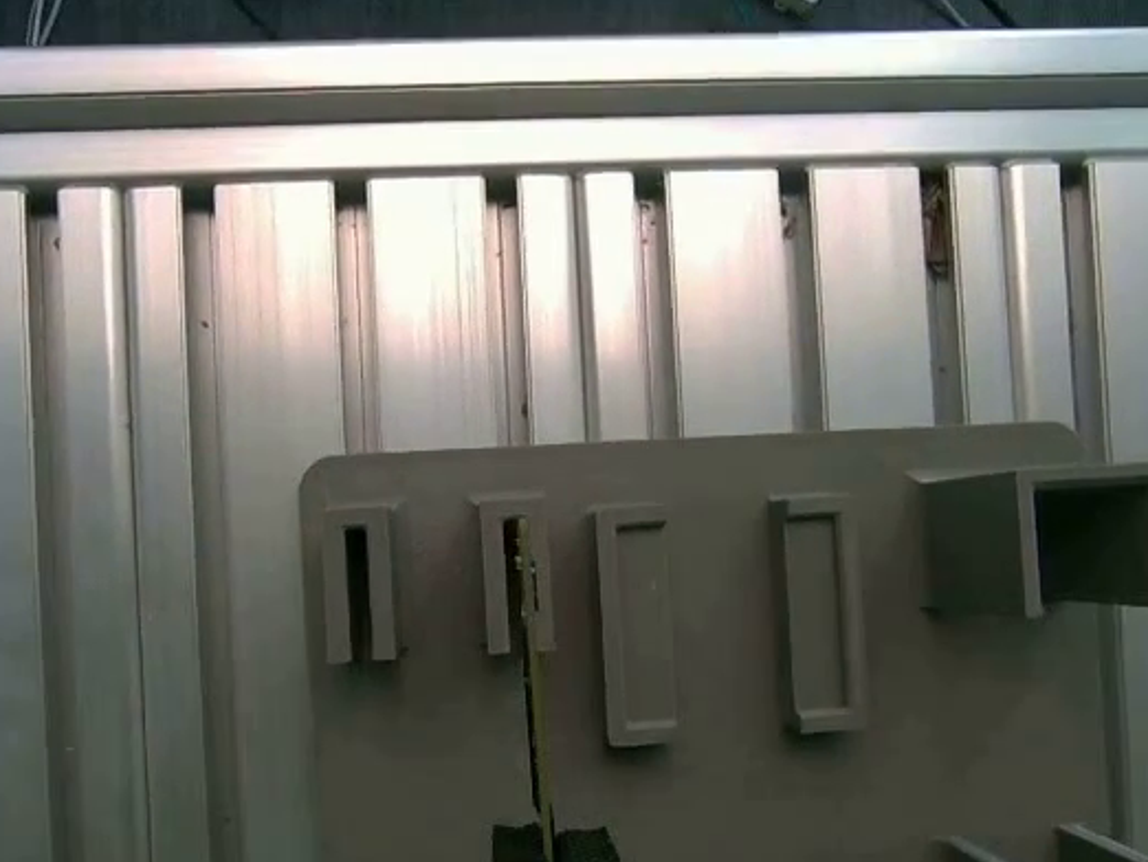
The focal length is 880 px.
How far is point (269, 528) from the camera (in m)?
0.23
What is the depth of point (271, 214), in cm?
22.8
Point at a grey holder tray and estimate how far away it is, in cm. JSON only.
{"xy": [821, 641], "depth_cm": 21.7}
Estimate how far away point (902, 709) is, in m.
0.23
